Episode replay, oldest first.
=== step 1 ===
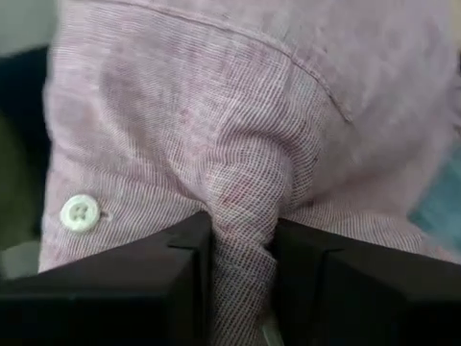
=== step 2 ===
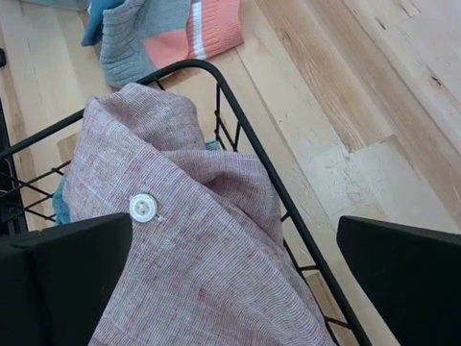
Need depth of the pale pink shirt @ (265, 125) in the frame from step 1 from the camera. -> 3.6 inches
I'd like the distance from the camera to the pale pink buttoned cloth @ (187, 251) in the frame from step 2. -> 5.6 inches
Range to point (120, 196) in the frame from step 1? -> 3.9 inches
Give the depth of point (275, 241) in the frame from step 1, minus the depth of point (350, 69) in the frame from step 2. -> -9.1 inches
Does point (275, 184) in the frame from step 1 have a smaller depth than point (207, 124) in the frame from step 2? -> yes
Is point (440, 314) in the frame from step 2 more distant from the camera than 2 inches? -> yes
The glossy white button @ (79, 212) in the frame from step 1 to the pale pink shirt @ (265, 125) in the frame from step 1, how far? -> 2.5 inches
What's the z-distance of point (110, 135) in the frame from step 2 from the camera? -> 6.1 inches
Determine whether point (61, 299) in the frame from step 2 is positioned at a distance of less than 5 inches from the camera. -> yes
